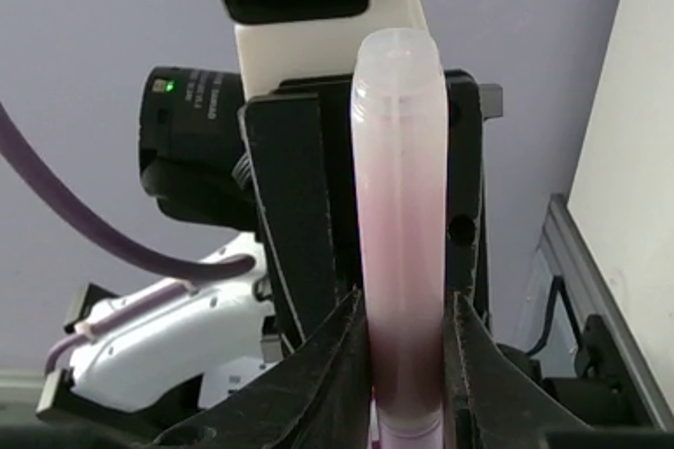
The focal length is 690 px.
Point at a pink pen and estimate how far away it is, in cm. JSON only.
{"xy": [397, 107], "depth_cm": 10.2}
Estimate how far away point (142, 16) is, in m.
0.654
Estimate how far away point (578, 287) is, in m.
0.697
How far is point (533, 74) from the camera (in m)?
0.728
